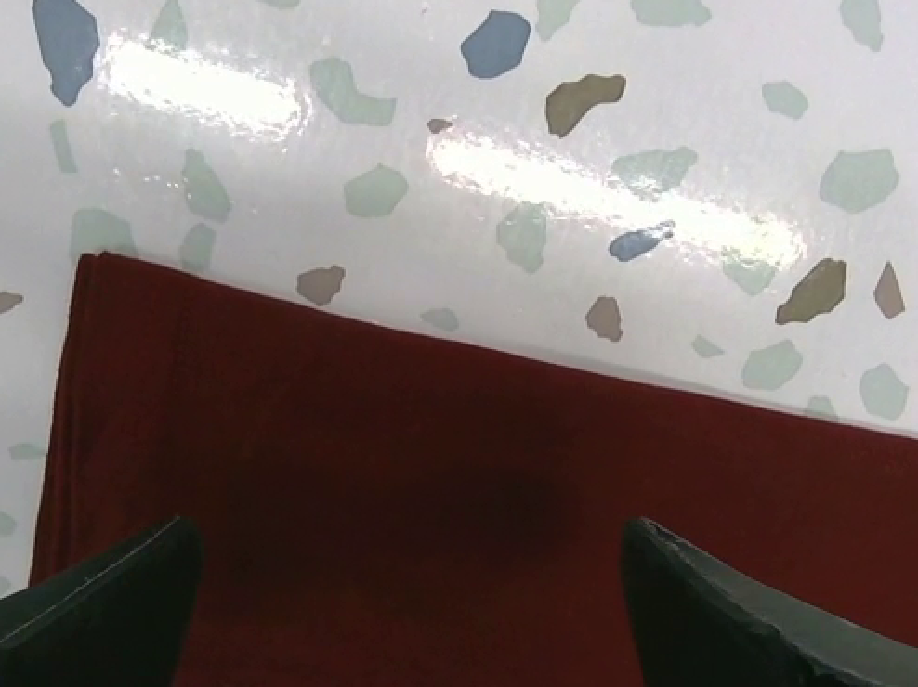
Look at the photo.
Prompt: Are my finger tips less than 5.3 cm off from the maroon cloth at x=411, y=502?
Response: Yes.

